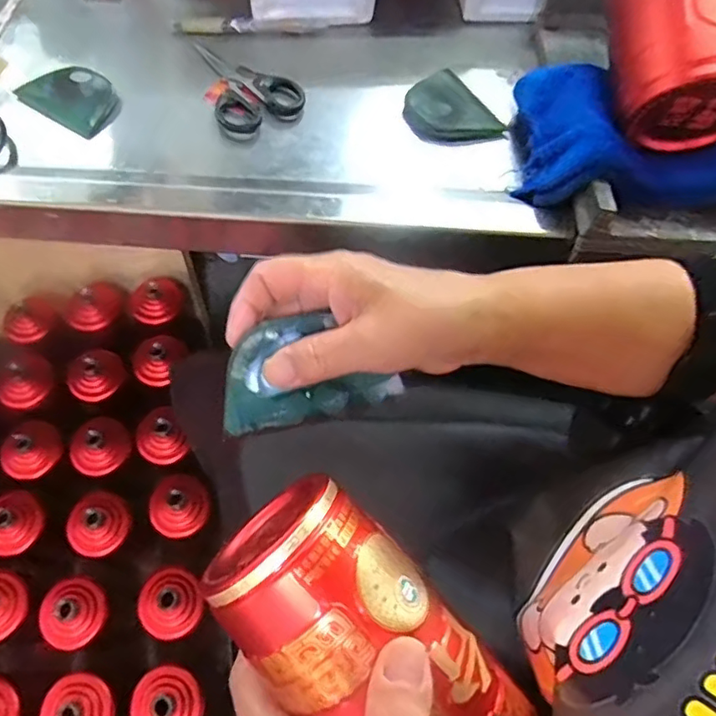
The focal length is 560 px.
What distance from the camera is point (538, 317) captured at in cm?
28.8

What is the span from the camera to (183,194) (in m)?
0.385

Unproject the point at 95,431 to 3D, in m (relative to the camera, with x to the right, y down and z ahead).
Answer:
(-0.354, 0.099, 0.715)

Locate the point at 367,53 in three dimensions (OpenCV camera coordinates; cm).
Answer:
(0.4, -26.1, 49.0)

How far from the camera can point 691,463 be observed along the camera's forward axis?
26.5 cm

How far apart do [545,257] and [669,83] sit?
114mm

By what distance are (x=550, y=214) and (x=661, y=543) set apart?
0.237 meters

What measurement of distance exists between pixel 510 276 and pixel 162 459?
585 millimetres

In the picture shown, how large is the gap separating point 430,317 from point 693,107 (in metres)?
0.220

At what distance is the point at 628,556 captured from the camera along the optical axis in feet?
0.792

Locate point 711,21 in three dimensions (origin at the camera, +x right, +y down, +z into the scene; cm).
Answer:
(18.8, -18.3, 33.5)

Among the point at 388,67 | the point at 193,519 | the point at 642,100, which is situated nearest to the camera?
the point at 642,100

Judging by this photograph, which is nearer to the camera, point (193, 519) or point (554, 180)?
point (554, 180)

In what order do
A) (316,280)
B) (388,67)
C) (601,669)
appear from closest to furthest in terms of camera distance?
(601,669) → (316,280) → (388,67)

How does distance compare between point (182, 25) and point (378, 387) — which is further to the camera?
point (182, 25)

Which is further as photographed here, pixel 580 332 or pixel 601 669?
pixel 580 332

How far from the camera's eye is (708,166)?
378 mm

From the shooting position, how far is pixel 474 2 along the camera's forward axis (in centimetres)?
49.9

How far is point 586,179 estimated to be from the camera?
373 mm

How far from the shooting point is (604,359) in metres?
0.297

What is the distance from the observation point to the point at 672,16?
352 millimetres

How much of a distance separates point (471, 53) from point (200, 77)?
0.762 ft

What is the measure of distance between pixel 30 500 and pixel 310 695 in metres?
0.622
